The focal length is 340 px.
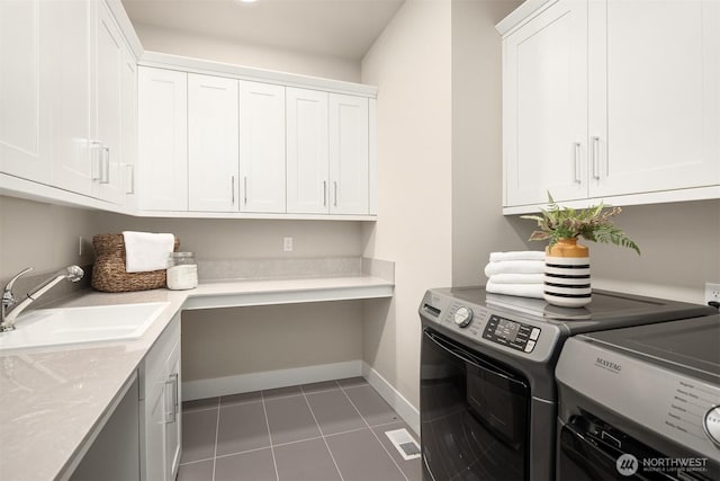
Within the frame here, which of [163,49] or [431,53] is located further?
[163,49]

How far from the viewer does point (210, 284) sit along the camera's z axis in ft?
8.23

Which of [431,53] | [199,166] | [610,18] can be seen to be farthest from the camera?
[199,166]

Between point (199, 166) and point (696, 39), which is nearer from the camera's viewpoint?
point (696, 39)

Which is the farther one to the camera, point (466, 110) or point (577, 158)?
point (466, 110)

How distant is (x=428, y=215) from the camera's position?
2.03 metres

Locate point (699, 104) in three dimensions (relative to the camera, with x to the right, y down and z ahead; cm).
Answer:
(106, -43, 108)

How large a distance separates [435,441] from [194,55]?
9.67 feet

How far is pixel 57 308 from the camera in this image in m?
1.55

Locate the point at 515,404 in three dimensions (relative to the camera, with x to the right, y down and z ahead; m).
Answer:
(0.45, 0.47, 0.99)

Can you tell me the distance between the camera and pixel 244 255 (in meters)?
2.74

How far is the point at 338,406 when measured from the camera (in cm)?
249

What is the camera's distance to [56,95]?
46.7 inches

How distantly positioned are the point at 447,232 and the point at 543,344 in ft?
3.17

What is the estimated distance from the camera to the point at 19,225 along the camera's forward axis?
1438 millimetres

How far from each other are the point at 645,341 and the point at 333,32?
105 inches

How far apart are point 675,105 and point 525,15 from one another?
2.95 ft

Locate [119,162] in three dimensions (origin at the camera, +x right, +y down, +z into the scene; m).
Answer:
(-1.30, -0.42, 1.87)

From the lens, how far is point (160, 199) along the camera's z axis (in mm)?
2291

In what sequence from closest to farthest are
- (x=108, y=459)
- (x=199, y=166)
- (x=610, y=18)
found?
(x=108, y=459)
(x=610, y=18)
(x=199, y=166)

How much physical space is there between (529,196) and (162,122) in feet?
7.53

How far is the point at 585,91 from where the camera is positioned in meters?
1.43

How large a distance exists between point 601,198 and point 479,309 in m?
0.70
